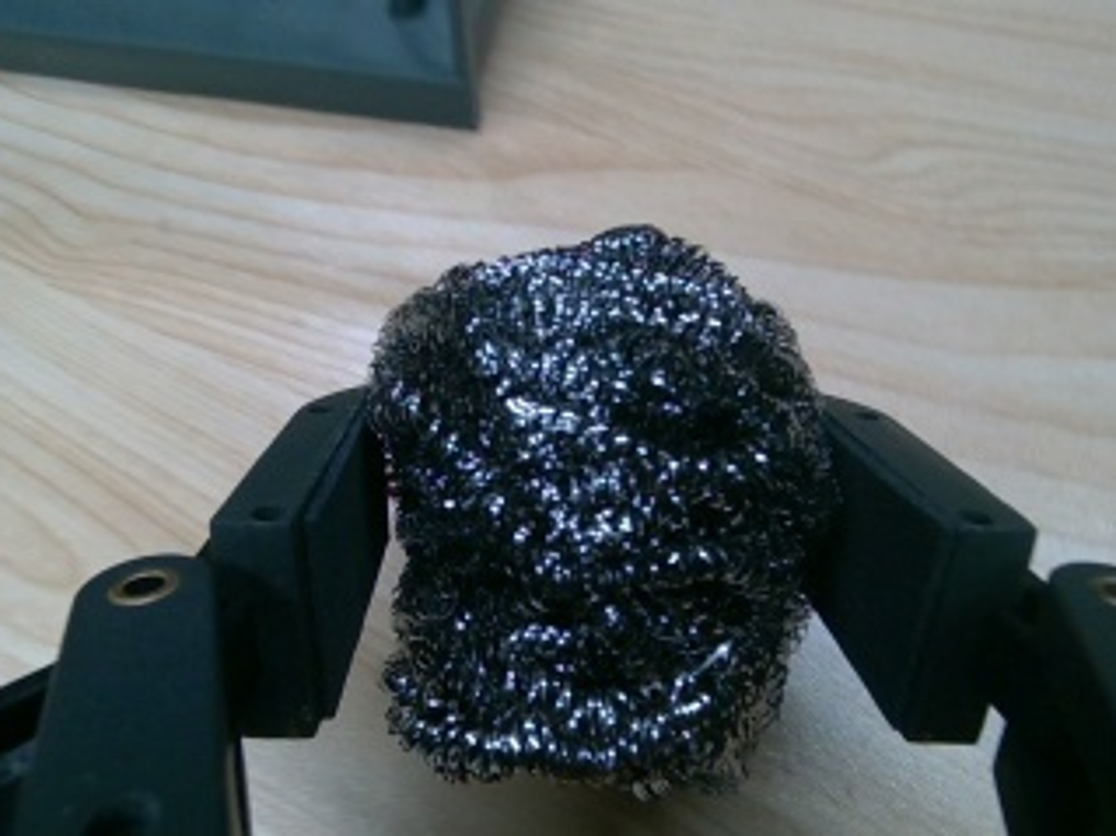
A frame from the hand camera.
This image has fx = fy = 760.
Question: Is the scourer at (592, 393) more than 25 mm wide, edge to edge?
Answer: Yes

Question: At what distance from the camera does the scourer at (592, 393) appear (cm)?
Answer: 6.9

